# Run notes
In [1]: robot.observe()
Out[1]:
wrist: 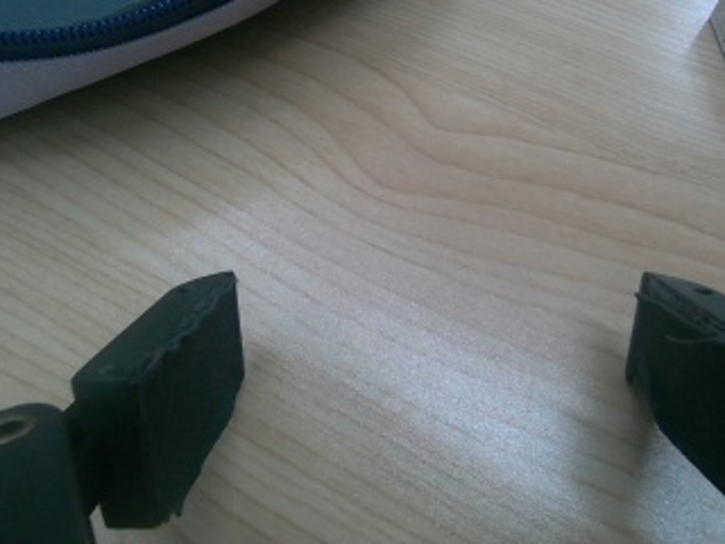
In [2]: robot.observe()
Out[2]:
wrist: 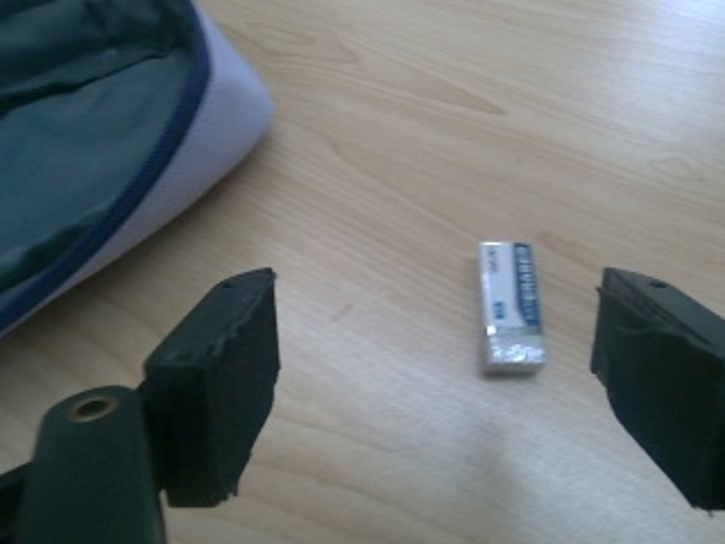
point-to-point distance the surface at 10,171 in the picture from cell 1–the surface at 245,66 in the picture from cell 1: 7 cm
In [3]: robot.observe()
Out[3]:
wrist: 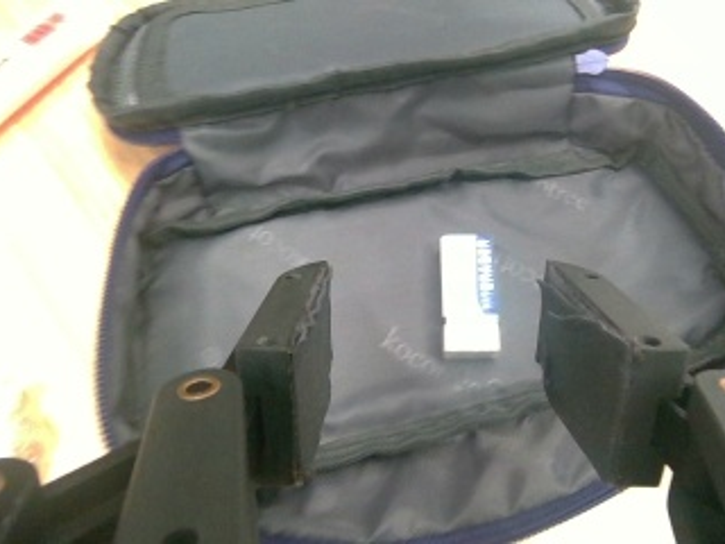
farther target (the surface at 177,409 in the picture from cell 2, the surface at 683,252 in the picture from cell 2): the surface at 683,252 in the picture from cell 2
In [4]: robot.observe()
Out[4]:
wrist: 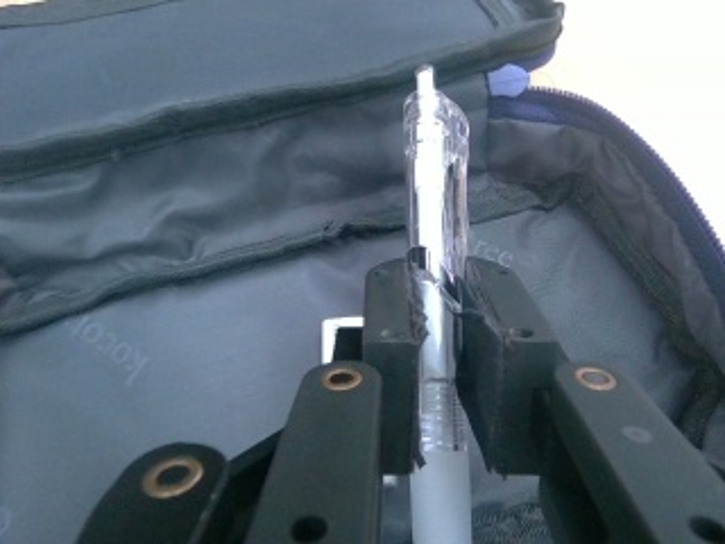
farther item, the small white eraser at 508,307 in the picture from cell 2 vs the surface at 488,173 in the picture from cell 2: the surface at 488,173 in the picture from cell 2
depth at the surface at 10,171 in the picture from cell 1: 13 cm
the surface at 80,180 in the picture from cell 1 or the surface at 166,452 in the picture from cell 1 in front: the surface at 166,452 in the picture from cell 1
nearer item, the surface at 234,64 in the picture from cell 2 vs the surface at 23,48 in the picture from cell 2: the surface at 234,64 in the picture from cell 2
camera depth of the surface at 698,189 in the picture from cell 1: 12 cm
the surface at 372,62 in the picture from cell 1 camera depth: 15 cm
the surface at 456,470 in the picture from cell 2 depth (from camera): 14 cm
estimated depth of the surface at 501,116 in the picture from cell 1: 13 cm
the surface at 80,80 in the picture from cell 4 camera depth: 16 cm
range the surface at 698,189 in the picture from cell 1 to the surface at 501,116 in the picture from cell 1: 5 cm
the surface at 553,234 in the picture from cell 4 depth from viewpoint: 16 cm
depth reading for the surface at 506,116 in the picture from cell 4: 15 cm
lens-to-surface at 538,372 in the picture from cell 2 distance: 15 cm
